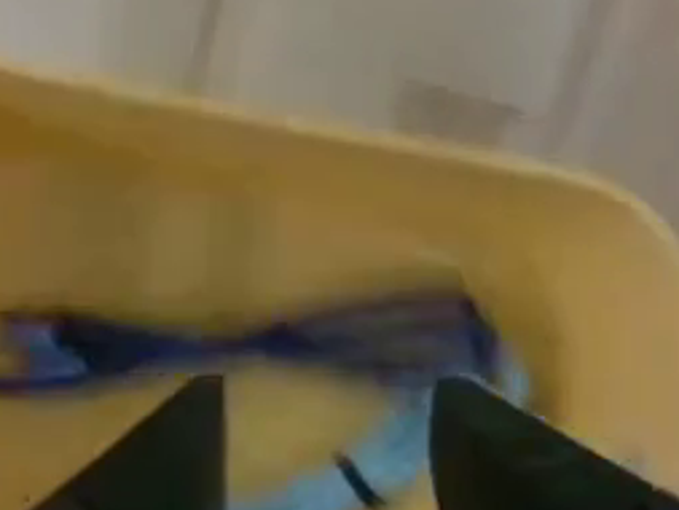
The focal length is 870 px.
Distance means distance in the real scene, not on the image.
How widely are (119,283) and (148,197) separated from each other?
1.04 inches

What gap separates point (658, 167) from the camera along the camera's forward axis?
0.249 m

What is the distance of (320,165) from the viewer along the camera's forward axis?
0.201 m

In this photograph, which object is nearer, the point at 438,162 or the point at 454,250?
the point at 438,162

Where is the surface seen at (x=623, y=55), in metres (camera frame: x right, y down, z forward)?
(0.078, -0.055, 0.250)

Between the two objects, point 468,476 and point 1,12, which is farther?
point 1,12

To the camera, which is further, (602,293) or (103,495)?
(602,293)

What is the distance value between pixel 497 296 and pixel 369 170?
67 millimetres

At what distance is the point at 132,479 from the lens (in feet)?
0.242

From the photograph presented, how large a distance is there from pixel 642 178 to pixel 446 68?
62 millimetres

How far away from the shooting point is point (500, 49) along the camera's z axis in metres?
0.250

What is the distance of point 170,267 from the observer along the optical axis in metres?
0.249

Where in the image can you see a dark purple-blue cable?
[221,342]

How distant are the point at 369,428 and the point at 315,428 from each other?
1.5cm

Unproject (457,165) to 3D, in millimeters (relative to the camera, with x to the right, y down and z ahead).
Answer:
(23, -18, 180)

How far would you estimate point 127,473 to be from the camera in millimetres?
75

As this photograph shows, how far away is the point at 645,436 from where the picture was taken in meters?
0.202

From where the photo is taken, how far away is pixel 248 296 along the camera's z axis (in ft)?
0.817
